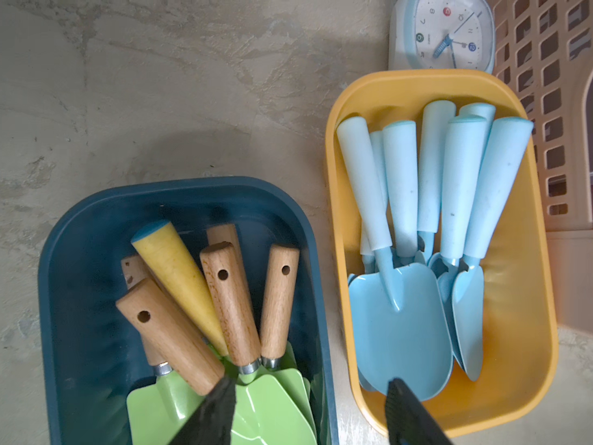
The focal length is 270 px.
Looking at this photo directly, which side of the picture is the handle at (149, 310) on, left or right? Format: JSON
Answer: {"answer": "left"}
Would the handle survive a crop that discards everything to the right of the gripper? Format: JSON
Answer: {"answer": "yes"}
